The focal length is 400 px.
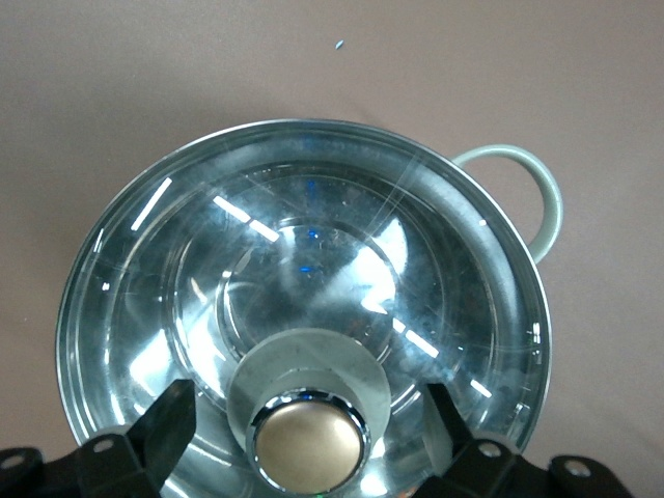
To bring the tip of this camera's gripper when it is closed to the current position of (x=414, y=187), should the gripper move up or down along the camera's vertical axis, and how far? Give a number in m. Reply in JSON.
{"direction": "up", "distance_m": 0.094}

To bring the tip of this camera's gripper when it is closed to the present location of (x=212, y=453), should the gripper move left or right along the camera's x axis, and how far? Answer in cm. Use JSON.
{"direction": "left", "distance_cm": 5.8}

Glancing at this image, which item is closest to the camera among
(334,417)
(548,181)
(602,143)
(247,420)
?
(334,417)

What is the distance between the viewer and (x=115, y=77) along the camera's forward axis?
292mm

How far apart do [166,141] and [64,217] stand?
0.101 m

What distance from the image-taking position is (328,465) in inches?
5.38

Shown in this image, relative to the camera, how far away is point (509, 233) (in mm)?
183

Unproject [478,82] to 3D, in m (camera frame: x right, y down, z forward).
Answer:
(0.109, -0.130, 0.305)

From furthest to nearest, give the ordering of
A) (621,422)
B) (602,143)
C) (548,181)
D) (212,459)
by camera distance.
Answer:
(621,422) → (602,143) → (212,459) → (548,181)

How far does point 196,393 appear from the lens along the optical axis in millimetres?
239

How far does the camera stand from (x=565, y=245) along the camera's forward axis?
0.333 m

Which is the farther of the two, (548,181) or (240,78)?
(240,78)

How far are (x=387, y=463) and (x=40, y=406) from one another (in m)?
0.303

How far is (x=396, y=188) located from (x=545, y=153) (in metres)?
0.187

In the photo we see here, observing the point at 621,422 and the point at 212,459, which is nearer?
the point at 212,459

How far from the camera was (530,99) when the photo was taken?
309 mm

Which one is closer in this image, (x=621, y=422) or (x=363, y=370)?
(x=363, y=370)

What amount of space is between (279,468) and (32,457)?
7.1cm

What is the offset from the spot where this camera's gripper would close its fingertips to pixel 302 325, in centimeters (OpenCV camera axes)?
(-1.3, -1.2, 12.0)

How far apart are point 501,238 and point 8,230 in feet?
1.163

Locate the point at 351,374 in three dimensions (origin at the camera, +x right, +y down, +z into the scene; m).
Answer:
(0.006, 0.048, 0.159)

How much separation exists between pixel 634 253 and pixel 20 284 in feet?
1.664

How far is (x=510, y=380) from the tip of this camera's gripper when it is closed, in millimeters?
109

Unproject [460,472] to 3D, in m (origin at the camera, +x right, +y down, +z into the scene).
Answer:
(0.029, 0.052, 0.094)

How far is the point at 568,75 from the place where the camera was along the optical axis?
1.006 feet

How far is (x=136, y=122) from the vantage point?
11.77 inches

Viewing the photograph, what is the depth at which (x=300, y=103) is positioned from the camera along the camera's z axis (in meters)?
0.301
